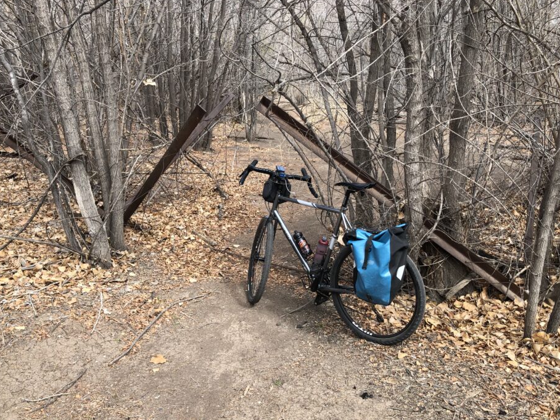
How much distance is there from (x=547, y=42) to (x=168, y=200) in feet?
18.9

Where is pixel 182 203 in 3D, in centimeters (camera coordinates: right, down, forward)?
(-158, -11, 763)

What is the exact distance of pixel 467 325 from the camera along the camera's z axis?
4.22m

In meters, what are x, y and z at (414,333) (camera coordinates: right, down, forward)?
(1.17, 1.08, 4.05)

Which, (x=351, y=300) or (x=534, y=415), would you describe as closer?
(x=534, y=415)

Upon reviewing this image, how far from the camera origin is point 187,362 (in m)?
3.80

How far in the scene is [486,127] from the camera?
359 centimetres

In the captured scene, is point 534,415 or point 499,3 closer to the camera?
point 534,415

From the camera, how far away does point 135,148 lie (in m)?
5.85

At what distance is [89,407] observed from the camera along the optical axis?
3285 mm

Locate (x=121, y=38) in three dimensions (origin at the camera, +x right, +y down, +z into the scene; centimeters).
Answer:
(-174, -188, 518)

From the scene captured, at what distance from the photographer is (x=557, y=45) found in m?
4.86

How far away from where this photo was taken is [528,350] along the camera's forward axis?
3.74 m

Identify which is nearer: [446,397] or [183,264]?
[446,397]

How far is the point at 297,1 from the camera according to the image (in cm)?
474

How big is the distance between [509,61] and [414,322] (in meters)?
3.35

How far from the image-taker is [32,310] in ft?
14.2

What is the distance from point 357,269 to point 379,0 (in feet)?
8.55

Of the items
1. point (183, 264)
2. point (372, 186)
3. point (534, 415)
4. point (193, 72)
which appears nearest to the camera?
point (534, 415)

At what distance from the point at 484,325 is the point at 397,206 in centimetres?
133

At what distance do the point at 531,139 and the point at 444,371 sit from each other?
1.93 meters

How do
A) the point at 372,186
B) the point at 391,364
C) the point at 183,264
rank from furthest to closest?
the point at 183,264 > the point at 372,186 > the point at 391,364

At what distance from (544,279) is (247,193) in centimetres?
507
